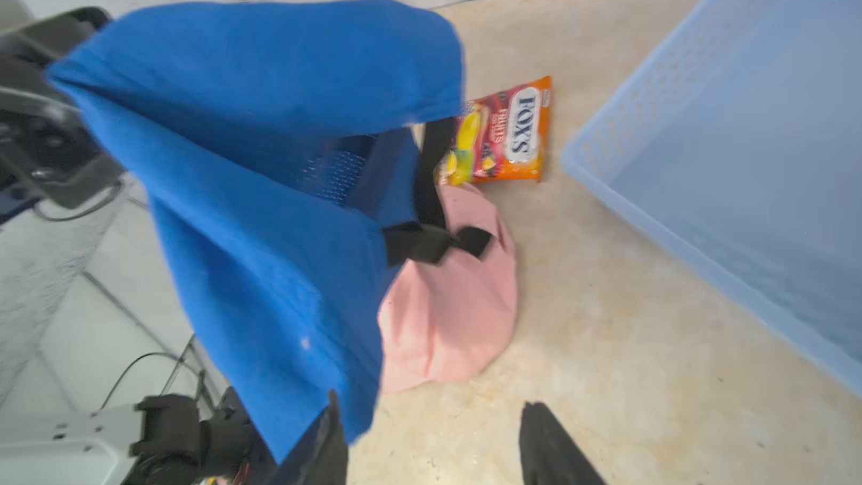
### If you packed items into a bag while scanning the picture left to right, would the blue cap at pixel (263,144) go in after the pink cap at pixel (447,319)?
No

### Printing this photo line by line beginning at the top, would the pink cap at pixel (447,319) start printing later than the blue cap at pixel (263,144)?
Yes

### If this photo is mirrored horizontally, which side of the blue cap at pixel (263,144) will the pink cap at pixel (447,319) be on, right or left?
Left

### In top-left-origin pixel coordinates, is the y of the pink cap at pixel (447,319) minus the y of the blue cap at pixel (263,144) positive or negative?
Positive

